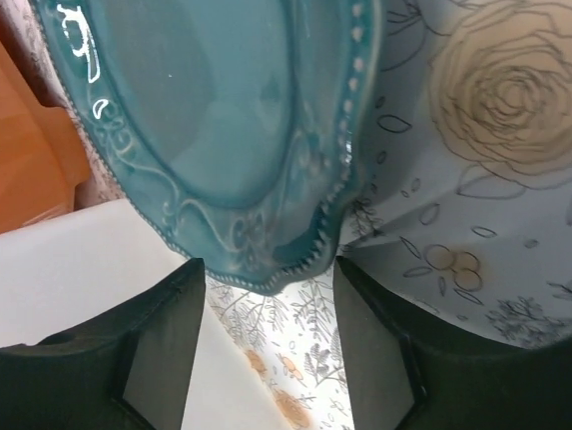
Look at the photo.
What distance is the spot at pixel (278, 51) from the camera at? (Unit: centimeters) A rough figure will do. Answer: Roughly 11 centimeters
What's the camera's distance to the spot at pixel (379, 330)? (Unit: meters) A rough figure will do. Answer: Roughly 0.09 meters
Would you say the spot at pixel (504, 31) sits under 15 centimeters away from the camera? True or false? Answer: True
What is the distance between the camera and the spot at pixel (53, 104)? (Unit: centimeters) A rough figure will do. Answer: Roughly 32 centimeters
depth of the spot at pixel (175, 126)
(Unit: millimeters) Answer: Roughly 176 millimeters
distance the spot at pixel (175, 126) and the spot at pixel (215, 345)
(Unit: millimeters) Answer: Roughly 153 millimeters
